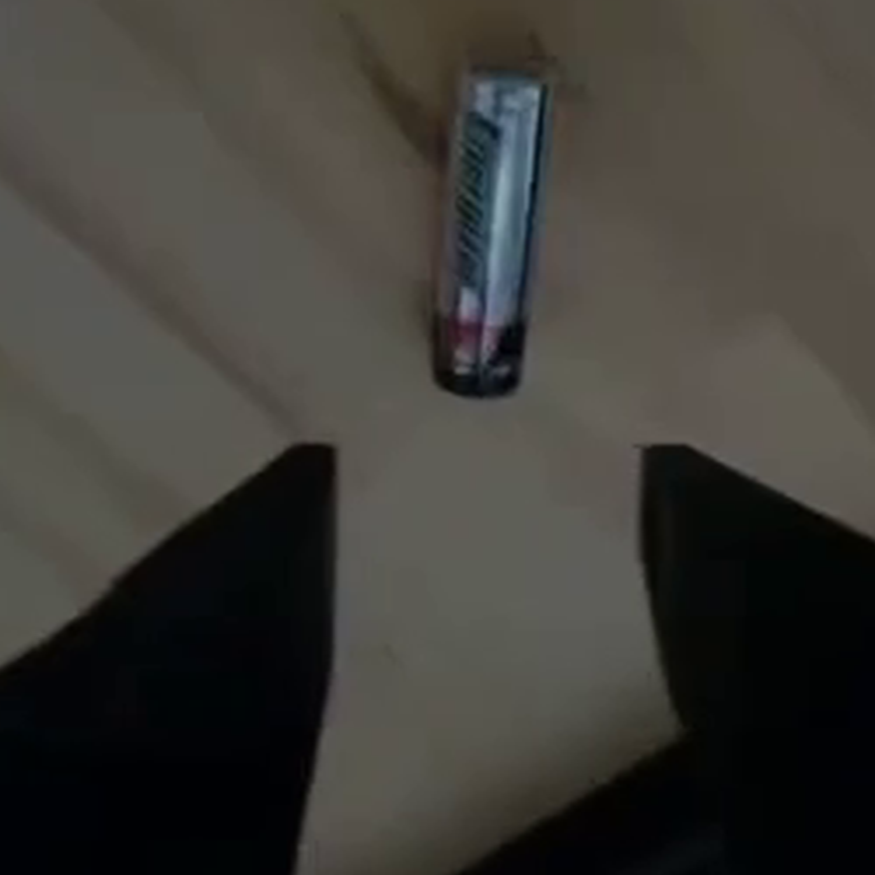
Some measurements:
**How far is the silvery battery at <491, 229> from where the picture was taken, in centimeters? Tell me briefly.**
Looking through the camera, the silvery battery at <491, 229> is about 16.7 centimeters away.

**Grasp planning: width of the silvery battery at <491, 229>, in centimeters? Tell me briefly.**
The silvery battery at <491, 229> is approximately 1.3 centimeters in width.

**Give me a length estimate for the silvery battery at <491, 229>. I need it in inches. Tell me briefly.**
The real-world length of the silvery battery at <491, 229> comes to approximately 2.1 inches.

